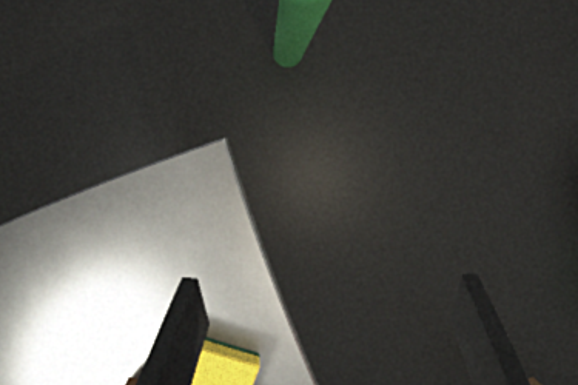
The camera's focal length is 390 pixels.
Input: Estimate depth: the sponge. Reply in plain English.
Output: Seen from the camera, the sponge lies at a depth of 33.8 centimeters.
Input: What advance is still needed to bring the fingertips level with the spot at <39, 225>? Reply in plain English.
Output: The along-axis distance from the fingertips to the spot at <39, 225> works out to 17.3 centimeters.
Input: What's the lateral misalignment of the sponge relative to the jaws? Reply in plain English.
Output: With respect to the gripper tips, the lateral displacement of the sponge is 10.3 centimeters left.
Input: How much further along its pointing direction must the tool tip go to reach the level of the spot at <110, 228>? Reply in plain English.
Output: To be level with the spot at <110, 228>, the gripper must still advance 18.3 centimeters.
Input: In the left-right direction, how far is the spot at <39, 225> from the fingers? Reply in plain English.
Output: Laterally, the spot at <39, 225> lies away from the gripper tips by 28.4 centimeters left.
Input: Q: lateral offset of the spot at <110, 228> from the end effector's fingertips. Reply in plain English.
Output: The lateral offset of the spot at <110, 228> from the gripper fingertips is 20.3 centimeters left.
